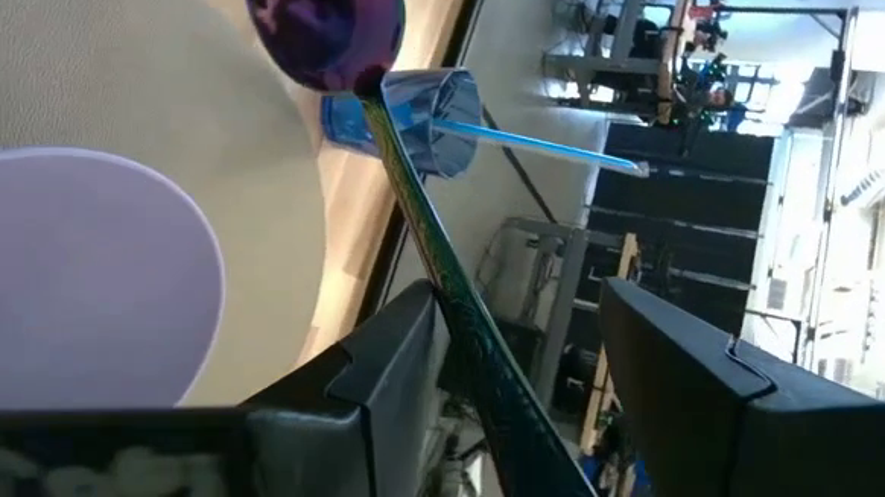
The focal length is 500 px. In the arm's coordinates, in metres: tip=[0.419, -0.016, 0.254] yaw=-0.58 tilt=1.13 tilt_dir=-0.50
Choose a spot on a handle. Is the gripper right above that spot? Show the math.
Handle: at (458, 315)
Going straight down, the gripper lands at: (23, 198)
Error right in the image ≈ -0.017 m, ignoring height (the point only appears right of the landing spot because of the viewpoint)
Error up in the image ≈ 0.003 m
Image right, in the arm's axes = (cos(yaw), sin(yaw)) = (cos(-0.58), sin(-0.58)) = (0.836, -0.548)
Image up, in the arm's axes = (-sin(yaw), cos(yaw)) = (0.548, 0.836)
Move = error right × image right + error up × image up = -0.017 × (0.836, -0.548) + 0.003 × (0.548, 0.836) = (-0.013, 0.012) m
New position = tip + move = (0.419, -0.016) + (-0.013, 0.012) = (0.406, -0.004) m
Distance to move = √((-0.013)² + 0.012²) = 0.018 m
Lined up (within 0.02 m)? 0.018 < 0.02, so yes
